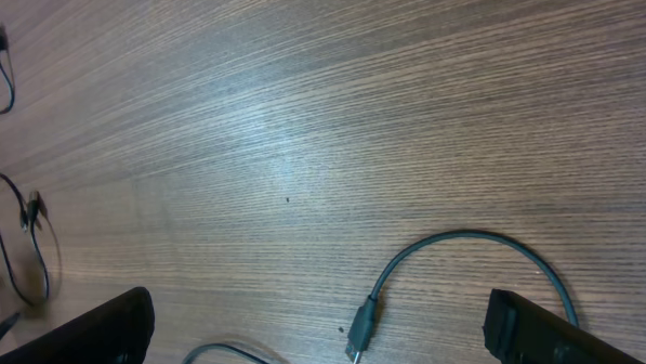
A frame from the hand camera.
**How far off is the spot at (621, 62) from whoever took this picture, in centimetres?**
Its depth is about 15.8 centimetres.

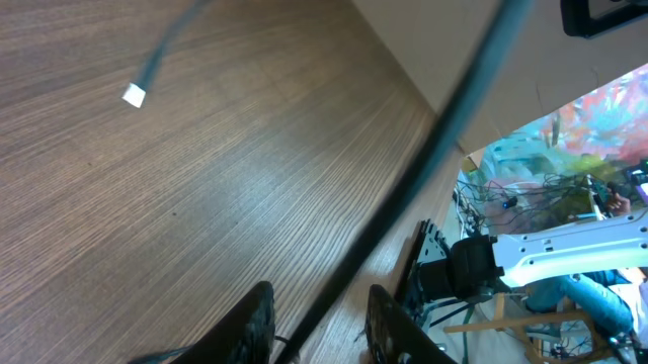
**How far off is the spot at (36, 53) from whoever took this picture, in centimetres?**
Its depth is about 34.1 centimetres.

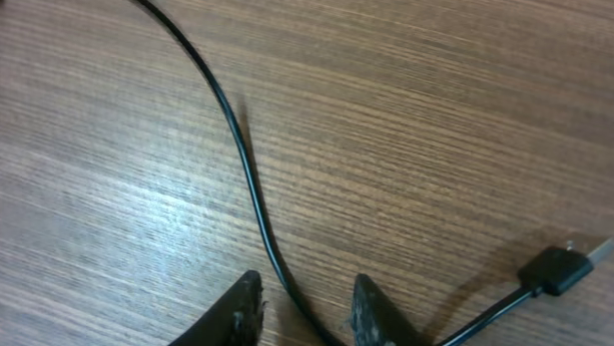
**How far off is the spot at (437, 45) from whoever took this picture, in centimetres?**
Its depth is about 14.9 centimetres.

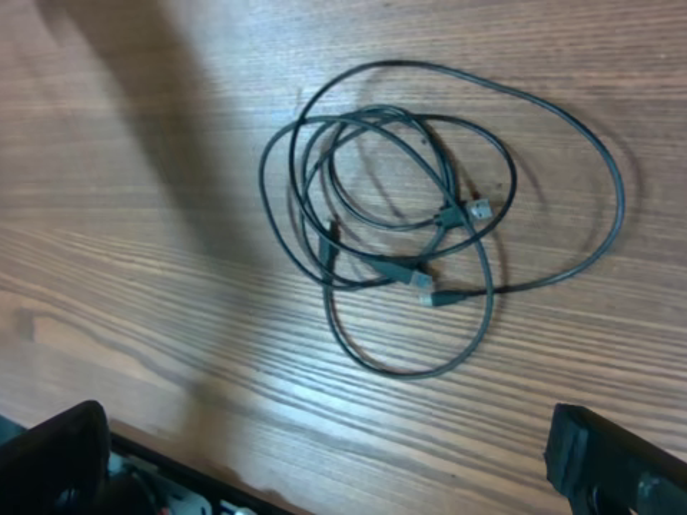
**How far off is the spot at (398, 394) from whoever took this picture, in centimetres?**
Its depth is about 34.2 centimetres.

